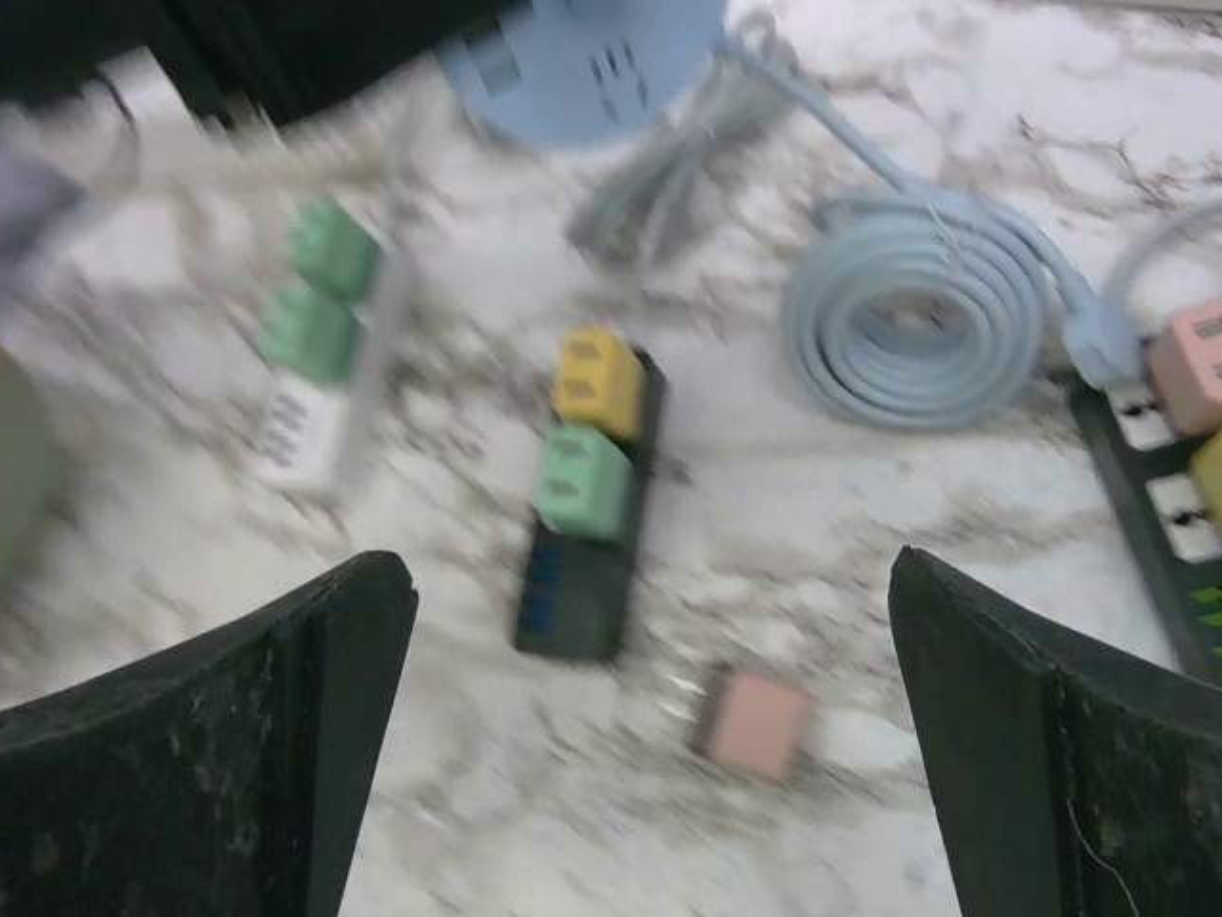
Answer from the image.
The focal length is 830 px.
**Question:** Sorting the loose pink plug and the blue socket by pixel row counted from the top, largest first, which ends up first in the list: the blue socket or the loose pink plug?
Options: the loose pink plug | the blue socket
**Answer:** the loose pink plug

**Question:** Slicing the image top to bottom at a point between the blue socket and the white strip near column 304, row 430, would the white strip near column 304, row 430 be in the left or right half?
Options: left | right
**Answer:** left

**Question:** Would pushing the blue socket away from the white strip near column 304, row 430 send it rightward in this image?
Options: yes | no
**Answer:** yes

